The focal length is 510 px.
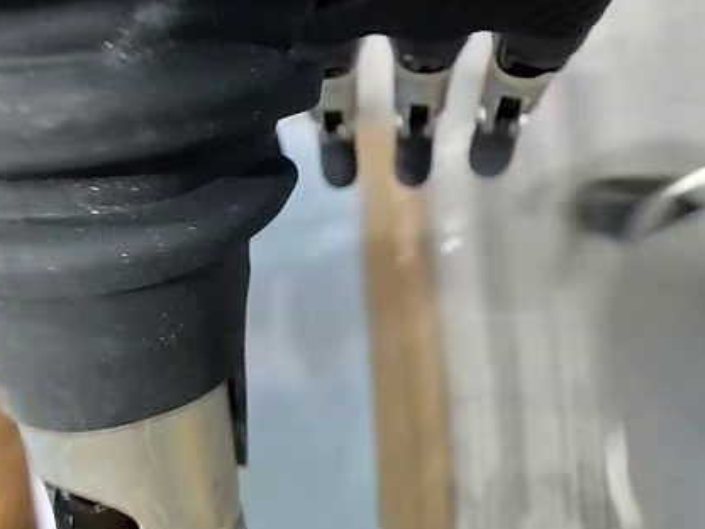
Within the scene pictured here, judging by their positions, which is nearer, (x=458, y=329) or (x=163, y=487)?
(x=163, y=487)

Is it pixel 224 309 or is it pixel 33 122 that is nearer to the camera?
pixel 33 122

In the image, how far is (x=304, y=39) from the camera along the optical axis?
10.4 centimetres

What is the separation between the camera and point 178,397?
0.066 m

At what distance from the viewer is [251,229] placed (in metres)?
0.063

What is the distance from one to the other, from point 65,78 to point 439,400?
56.4 centimetres

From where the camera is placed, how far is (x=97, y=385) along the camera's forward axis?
6.1 centimetres

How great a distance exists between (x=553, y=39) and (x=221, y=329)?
94mm

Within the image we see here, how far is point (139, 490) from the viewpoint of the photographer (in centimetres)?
6.8

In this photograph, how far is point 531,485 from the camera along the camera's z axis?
1.910ft

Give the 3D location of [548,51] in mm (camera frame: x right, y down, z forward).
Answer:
(46, -50, 121)

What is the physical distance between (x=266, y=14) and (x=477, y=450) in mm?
590

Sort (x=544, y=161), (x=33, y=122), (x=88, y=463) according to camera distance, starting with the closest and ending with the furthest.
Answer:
(x=33, y=122)
(x=88, y=463)
(x=544, y=161)

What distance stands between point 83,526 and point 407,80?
0.137m

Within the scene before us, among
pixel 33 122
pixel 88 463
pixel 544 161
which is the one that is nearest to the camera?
pixel 33 122

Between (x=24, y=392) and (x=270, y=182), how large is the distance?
0.038 m

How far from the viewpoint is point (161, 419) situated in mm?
66

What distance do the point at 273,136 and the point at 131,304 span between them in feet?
0.087

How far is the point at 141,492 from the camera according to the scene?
6.9 centimetres

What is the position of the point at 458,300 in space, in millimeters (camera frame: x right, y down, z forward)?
(115, 40, 561)

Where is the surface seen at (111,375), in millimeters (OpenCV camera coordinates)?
(-29, 13, 61)

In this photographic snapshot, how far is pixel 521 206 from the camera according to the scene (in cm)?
55.3

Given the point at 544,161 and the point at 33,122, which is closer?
the point at 33,122
